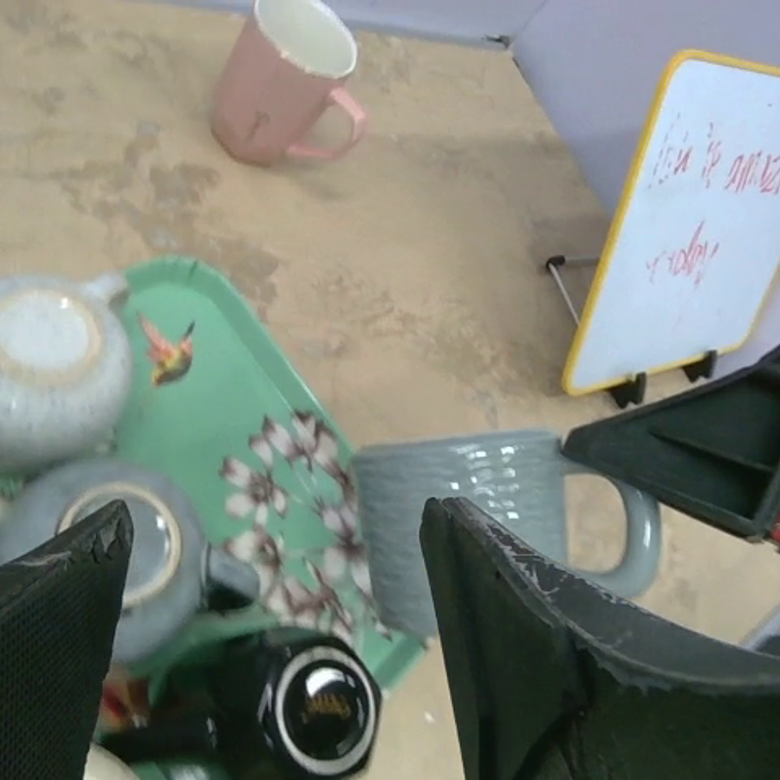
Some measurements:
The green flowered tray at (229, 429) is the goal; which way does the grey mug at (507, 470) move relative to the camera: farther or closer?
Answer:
farther
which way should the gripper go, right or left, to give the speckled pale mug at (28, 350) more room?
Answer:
right
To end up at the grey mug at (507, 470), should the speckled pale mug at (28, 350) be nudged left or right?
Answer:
right
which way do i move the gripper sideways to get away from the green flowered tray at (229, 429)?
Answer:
right
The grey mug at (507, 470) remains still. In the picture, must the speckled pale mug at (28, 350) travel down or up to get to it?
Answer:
down
